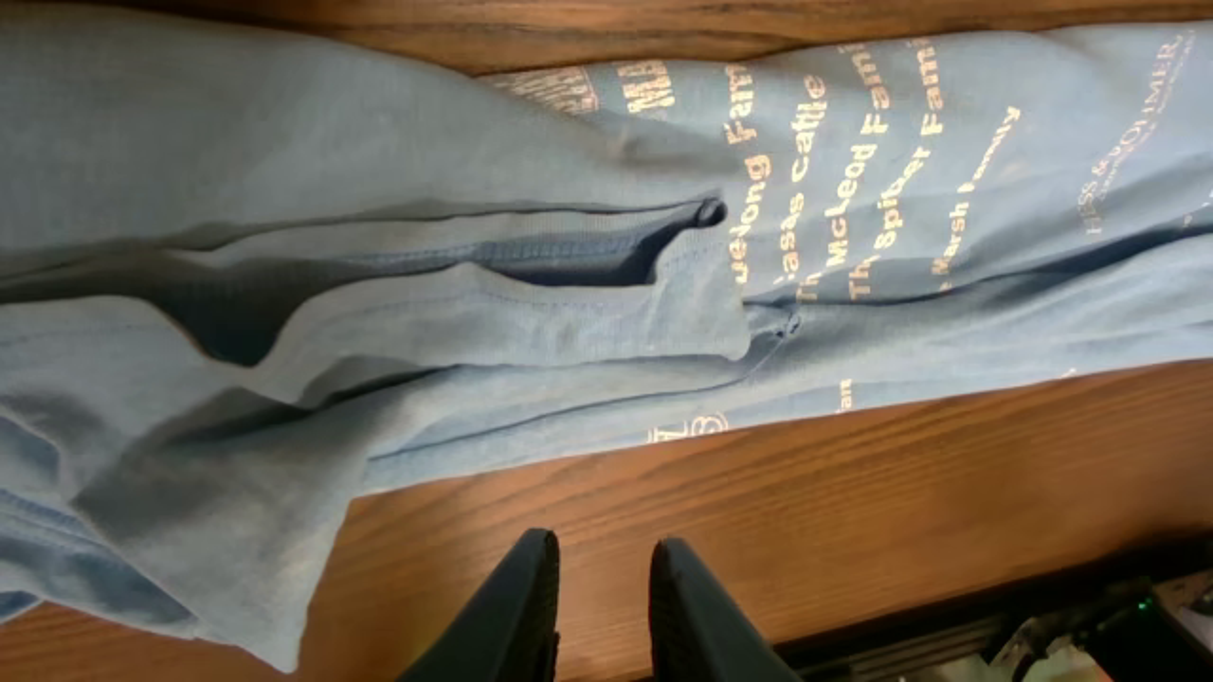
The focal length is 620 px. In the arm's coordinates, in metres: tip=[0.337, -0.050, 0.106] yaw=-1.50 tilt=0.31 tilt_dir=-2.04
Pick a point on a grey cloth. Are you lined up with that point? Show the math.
Grey cloth: pixel (385, 273)
Spot straight below the gripper: (513, 265)
Error right in the picture ≈ -0.034 m
Error up in the picture ≈ 0.001 m
Picture right, in the arm's axes = (cos(yaw), sin(yaw)) = (cos(-1.50), sin(-1.50)) = (0.071, -0.997)
Picture up, in the arm's axes = (-sin(yaw), cos(yaw)) = (0.997, 0.071)
Move = error right · picture right + error up · picture up = -0.034 · (0.071, -0.997) + 0.001 · (0.997, 0.071) = (-0.001, 0.034) m
Target = tip + move = (0.337, -0.050) + (-0.001, 0.034) = (0.336, -0.016) m
Length of the move = √((-0.001)² + 0.034²) = 0.034 m
Lined up (within 0.02 m)? 0.034 ≥ 0.02, so no
